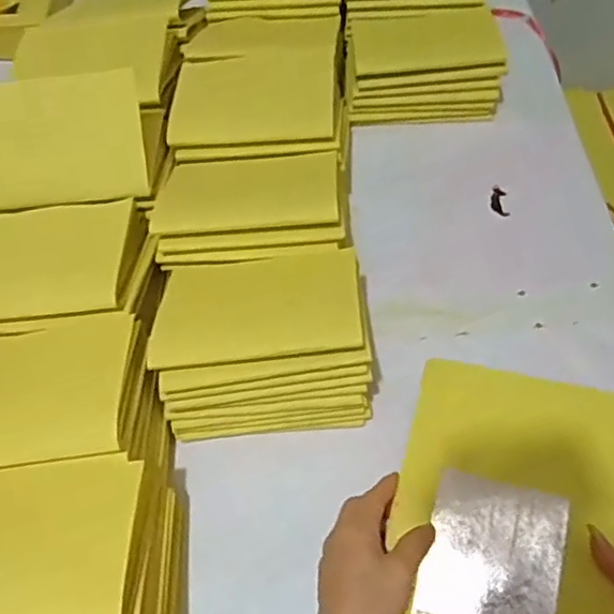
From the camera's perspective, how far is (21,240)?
0.55m

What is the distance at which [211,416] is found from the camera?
1.740 ft

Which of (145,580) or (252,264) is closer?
(145,580)

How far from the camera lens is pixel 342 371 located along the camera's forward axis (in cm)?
49.7

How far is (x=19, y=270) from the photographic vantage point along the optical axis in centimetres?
54.6

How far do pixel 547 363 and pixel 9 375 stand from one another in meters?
0.44

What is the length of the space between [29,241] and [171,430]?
202mm

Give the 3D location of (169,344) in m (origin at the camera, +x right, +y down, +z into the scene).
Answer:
(-0.104, 0.028, 0.493)

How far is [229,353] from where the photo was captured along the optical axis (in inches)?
19.33

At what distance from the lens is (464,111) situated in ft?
2.41

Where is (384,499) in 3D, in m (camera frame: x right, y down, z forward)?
(0.055, 0.138, 0.463)

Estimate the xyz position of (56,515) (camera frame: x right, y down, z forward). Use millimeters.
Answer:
(-166, 138, 431)

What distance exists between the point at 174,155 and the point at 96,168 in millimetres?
85

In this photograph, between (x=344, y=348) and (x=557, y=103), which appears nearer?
(x=344, y=348)

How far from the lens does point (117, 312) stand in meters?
0.51

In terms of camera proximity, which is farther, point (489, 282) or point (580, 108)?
point (580, 108)

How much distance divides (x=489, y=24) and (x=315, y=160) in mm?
285

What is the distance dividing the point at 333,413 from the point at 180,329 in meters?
0.14

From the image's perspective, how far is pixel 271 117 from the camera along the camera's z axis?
643 mm

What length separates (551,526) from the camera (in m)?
0.45

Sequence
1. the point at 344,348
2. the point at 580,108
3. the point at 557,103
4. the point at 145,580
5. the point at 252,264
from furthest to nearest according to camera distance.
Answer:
the point at 580,108 > the point at 557,103 > the point at 252,264 > the point at 344,348 > the point at 145,580

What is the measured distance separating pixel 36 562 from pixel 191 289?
22.0cm

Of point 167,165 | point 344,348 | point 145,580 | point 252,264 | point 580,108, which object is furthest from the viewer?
point 580,108
